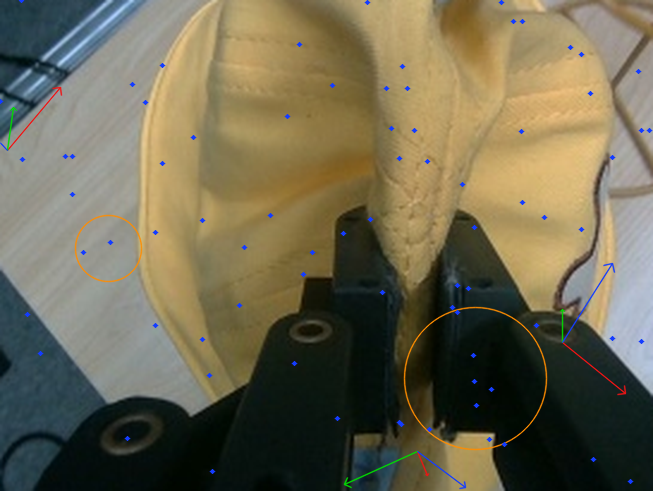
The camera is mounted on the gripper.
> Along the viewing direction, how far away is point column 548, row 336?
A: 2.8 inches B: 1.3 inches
A: 2.8 inches
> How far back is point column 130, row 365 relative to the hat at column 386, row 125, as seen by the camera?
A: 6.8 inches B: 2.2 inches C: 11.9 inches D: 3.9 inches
C: 11.9 inches
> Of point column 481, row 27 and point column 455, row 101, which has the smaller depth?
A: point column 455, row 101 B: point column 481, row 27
A: point column 455, row 101
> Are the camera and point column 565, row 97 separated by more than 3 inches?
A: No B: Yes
B: Yes
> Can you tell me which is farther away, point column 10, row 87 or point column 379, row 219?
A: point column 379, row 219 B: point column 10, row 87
B: point column 10, row 87
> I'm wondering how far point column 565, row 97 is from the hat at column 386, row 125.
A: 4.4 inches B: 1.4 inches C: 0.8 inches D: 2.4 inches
D: 2.4 inches
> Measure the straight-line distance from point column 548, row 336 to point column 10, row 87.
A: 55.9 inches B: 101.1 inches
A: 55.9 inches
